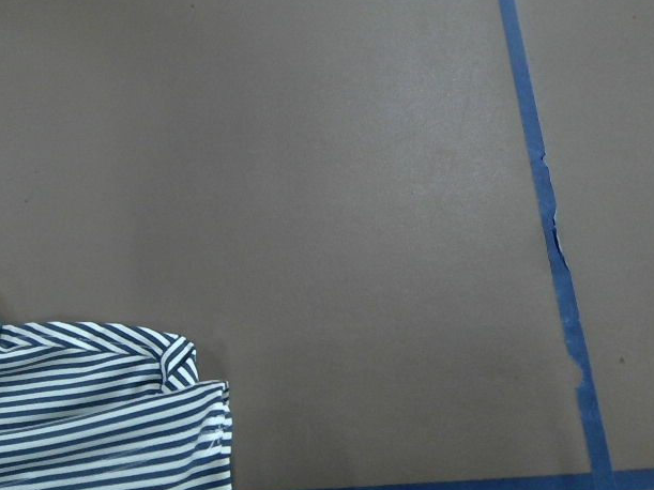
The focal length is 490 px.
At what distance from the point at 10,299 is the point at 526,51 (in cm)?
36.1

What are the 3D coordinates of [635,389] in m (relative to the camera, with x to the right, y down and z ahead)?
(0.160, 0.075, 0.257)

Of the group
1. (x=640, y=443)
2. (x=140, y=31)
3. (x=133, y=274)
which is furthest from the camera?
(x=140, y=31)

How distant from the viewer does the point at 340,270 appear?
291 millimetres

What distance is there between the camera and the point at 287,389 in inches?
10.82

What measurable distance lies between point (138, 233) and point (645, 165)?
30.8cm

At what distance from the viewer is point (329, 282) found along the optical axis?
289mm

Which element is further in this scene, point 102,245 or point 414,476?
point 102,245

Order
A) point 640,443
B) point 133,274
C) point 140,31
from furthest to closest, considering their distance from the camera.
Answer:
point 140,31
point 133,274
point 640,443

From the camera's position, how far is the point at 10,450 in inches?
10.71

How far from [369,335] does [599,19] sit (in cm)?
25.2

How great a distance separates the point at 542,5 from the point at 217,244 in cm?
26.3

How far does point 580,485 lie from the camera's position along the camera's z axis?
0.248 meters

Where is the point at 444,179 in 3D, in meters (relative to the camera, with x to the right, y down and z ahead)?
(0.071, -0.040, 0.299)

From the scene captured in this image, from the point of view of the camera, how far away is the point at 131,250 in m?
0.307

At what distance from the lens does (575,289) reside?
274mm

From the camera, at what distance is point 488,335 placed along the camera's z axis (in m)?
0.272

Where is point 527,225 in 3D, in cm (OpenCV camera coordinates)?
(11.6, -1.1, 28.7)

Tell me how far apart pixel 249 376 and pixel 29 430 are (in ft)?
0.413

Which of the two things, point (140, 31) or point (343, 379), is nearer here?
point (343, 379)

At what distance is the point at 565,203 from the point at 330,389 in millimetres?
172

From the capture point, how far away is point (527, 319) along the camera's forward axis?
0.272 meters

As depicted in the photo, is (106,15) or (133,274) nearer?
(133,274)
